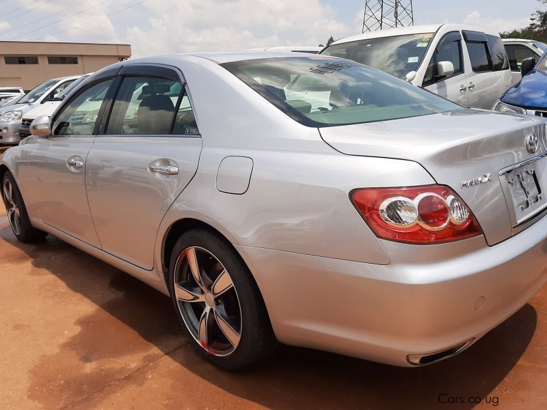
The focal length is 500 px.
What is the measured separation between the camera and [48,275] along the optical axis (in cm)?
386

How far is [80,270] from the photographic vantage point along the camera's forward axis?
393cm

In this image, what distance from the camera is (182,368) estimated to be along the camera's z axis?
2.56 metres

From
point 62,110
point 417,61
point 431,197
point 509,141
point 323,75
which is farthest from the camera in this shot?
point 417,61

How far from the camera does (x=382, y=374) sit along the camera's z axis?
2.43 metres

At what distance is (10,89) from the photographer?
18.9 meters

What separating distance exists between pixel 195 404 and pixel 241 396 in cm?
21

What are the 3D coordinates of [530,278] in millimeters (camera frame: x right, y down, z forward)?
(1065, 304, 2068)

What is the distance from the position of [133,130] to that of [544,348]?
2.54 m

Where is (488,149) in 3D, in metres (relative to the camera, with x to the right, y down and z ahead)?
(0.85, -0.22, 1.97)

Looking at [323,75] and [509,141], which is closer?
[509,141]

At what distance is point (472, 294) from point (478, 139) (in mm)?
603

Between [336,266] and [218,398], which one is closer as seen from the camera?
[336,266]

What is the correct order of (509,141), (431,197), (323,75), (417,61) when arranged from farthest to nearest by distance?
(417,61) → (323,75) → (509,141) → (431,197)

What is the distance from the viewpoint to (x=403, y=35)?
20.0 feet

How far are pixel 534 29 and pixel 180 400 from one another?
45.9 m

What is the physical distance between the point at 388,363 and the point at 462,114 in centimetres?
130

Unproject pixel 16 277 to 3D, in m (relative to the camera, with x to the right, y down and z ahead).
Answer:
(-1.97, 0.55, 3.84)

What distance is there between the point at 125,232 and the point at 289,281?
4.24 ft

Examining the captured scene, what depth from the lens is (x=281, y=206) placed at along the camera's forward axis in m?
1.99

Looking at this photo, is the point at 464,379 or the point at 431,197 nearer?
the point at 431,197

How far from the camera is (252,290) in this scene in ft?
7.14

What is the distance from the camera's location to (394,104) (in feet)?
8.57
